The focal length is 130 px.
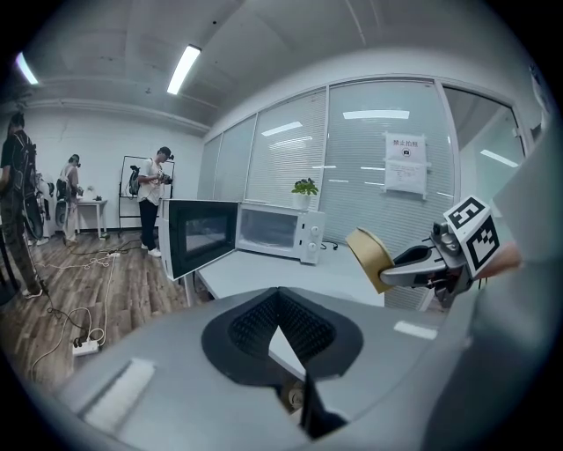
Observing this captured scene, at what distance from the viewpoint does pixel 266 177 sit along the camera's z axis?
1.62 m

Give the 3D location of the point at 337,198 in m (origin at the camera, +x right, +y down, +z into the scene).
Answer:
(0.506, -0.220, 1.089)

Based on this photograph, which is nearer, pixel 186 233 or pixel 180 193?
pixel 186 233

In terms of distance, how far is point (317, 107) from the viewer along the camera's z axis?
1.16 meters

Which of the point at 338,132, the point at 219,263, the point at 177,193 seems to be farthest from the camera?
the point at 177,193

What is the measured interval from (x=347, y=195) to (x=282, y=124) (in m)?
1.23

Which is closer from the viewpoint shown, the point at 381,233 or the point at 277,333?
the point at 277,333

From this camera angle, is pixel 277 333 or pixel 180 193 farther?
pixel 180 193

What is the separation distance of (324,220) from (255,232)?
339 mm

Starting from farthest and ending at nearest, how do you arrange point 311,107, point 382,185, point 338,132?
point 311,107 > point 338,132 > point 382,185

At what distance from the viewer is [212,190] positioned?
103.96 inches

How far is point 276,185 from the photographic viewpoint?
1526mm

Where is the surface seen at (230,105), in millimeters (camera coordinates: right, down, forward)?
(-1124, -2723, 2338)

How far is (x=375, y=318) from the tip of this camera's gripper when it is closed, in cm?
7.4

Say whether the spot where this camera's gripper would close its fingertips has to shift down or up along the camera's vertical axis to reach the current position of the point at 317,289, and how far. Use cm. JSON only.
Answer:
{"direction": "down", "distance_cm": 17.2}

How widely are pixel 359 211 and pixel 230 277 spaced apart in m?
1.03

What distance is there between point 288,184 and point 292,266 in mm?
1051

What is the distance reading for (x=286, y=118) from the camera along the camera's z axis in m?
1.42

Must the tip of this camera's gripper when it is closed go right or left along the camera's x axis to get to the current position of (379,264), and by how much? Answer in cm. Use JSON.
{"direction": "right", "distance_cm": 15.3}

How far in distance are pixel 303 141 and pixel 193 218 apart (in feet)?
4.46

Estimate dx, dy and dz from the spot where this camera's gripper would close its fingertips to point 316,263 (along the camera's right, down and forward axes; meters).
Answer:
(0.176, 0.145, 0.522)

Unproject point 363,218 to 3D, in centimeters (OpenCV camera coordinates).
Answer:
(67.8, -4.0, 96.0)

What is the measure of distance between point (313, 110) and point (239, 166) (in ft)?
4.43

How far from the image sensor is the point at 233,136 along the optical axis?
217.4 cm

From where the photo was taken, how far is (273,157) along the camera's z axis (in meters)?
1.56

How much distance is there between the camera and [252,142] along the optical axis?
181.8 centimetres

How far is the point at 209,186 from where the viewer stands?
2734 millimetres
